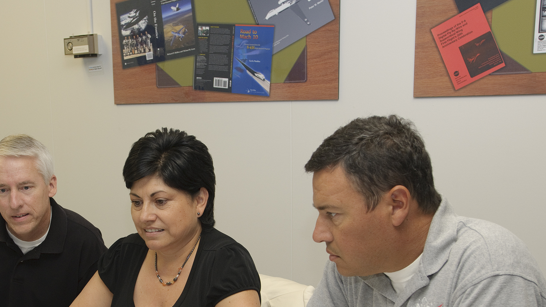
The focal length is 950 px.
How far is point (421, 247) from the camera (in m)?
1.787
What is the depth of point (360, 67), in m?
2.890
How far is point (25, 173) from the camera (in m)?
2.633
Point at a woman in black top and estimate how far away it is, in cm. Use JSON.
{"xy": [173, 278], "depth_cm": 232.4}
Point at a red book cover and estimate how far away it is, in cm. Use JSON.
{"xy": [467, 46], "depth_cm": 266.6}
